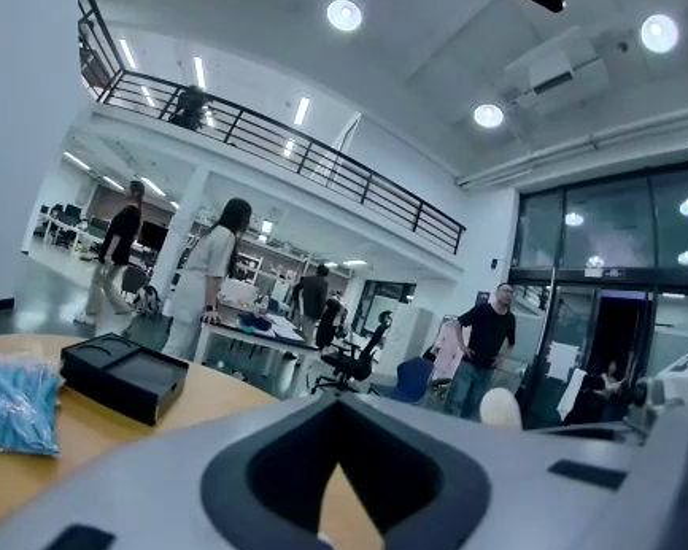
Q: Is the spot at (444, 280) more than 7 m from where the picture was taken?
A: Nope.
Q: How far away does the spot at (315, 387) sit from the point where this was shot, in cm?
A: Estimated at 262.2 cm.
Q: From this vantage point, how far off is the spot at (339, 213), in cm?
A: It's 387.0 cm away.
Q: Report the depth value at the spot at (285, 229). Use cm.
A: Depth: 469.6 cm.
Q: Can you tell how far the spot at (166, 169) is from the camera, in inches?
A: Looks like 125.4 in.
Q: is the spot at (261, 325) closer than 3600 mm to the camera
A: Yep.
